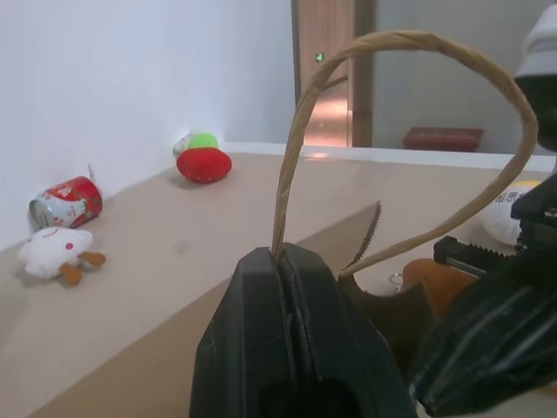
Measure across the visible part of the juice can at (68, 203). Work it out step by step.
Physical span: about 10.2 cm
Edges: (36, 220), (98, 189)
Span in the image = sqrt((98 - 36)^2 + (220 - 189)^2) = 69 px
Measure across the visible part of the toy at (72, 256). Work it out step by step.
Physical span: about 9.5 cm
Edges: (20, 251), (103, 260)
Span in the image = sqrt((103 - 20)^2 + (260 - 251)^2) = 83 px
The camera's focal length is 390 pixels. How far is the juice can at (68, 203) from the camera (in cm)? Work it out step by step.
Depth = focal length * physical span / span in the image = 390 * 10.2 / 69 = 57.7 cm
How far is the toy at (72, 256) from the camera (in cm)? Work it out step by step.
Depth = focal length * physical span / span in the image = 390 * 9.5 / 83 = 44.6 cm
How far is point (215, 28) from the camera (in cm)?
84.4
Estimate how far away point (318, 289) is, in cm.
7.0
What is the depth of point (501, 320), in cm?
9.4
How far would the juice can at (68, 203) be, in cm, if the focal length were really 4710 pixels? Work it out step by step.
Depth = focal length * physical span / span in the image = 4710 * 10.2 / 69 = 696.3 cm
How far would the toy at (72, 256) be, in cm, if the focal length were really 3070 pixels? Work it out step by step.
Depth = focal length * physical span / span in the image = 3070 * 9.5 / 83 = 351.4 cm
